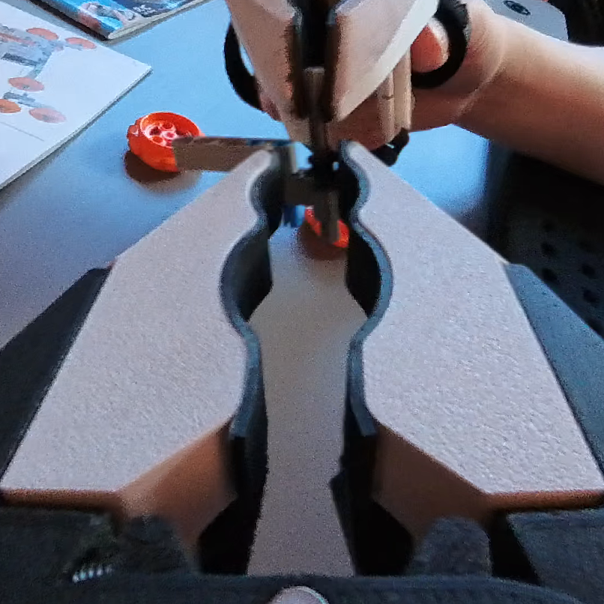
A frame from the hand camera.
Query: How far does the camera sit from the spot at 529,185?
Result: ~0.354 m.
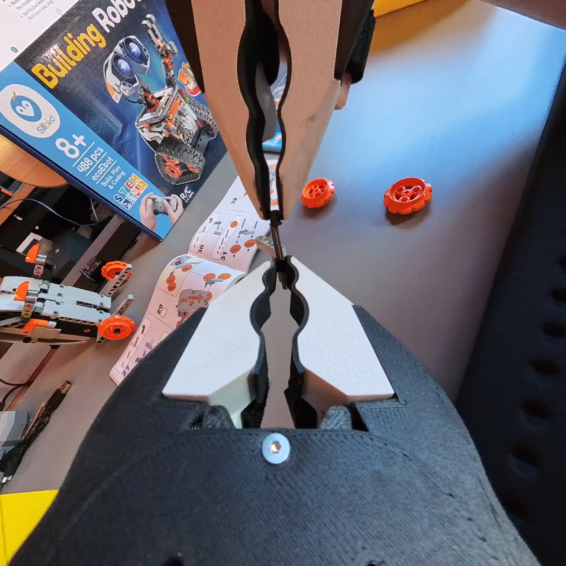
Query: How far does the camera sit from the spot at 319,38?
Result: ~0.094 m.
